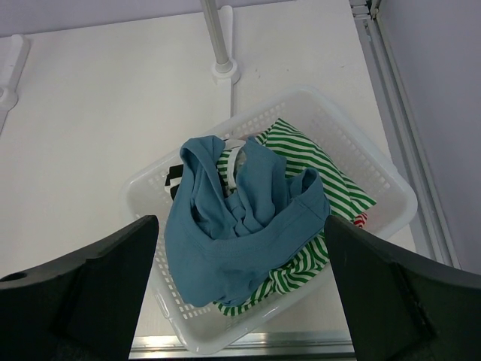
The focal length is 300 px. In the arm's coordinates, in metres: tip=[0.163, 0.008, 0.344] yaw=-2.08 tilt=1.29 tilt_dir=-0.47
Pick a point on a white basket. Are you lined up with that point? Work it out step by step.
White basket: at (203, 329)
Spot straight below the gripper: (263, 274)
Error right in the picture ~ -0.079 m
Error up in the picture ~ -0.059 m
Picture right, in the arm's axes = (cos(yaw), sin(yaw)) = (cos(-2.08), sin(-2.08)) = (-0.487, -0.873)
Picture up, in the arm's axes = (-sin(yaw), cos(yaw)) = (0.873, -0.487)
Move = error right * picture right + error up * picture up = -0.079 * (-0.487, -0.873) + (-0.059) * (0.873, -0.487) = (-0.013, 0.098) m
New position = tip + move = (0.163, 0.008) + (-0.013, 0.098) = (0.150, 0.106) m
Length of the move = sqrt((-0.013)**2 + 0.098**2) = 0.099 m
Lined up (within 0.02 m)? 0.099 >= 0.02, so no
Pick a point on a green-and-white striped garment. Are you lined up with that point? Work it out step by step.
Green-and-white striped garment: at (349, 201)
Spot straight below the gripper: (263, 274)
Error right in the picture ~ 0.109 m
Error up in the picture ~ 0.082 m
Picture right, in the arm's axes = (cos(yaw), sin(yaw)) = (cos(-2.08), sin(-2.08)) = (-0.487, -0.873)
Picture up, in the arm's axes = (-sin(yaw), cos(yaw)) = (0.873, -0.487)
Move = error right * picture right + error up * picture up = 0.109 * (-0.487, -0.873) + 0.082 * (0.873, -0.487) = (0.019, -0.135) m
New position = tip + move = (0.163, 0.008) + (0.019, -0.135) = (0.182, -0.127) m
Length of the move = sqrt(0.019**2 + (-0.135)**2) = 0.136 m
Lined up (within 0.02 m)? 0.136 >= 0.02, so no
